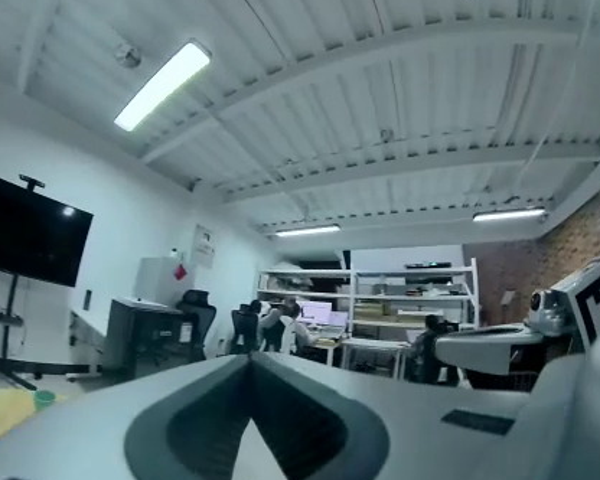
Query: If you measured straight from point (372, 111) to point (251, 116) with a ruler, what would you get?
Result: 5.9 ft
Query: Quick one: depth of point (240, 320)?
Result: 16.9 ft
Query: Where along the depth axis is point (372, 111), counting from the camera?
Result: 9.7 ft
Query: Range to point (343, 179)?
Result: 13.9 ft
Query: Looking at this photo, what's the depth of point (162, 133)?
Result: 10.6 ft
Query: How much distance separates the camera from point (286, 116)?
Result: 10.2 ft
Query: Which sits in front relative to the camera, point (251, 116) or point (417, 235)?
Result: point (251, 116)
